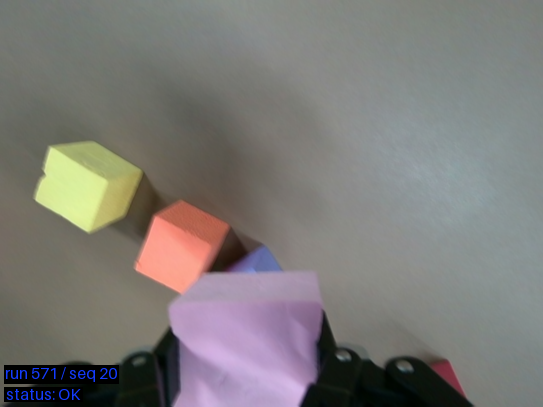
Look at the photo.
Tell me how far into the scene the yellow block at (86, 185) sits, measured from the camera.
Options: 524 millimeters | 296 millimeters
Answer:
296 millimeters
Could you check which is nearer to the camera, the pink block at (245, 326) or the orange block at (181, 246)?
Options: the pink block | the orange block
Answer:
the pink block
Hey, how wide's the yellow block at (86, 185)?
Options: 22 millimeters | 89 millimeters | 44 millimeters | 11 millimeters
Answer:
89 millimeters
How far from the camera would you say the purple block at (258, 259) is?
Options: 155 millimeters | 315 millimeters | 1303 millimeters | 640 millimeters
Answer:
315 millimeters
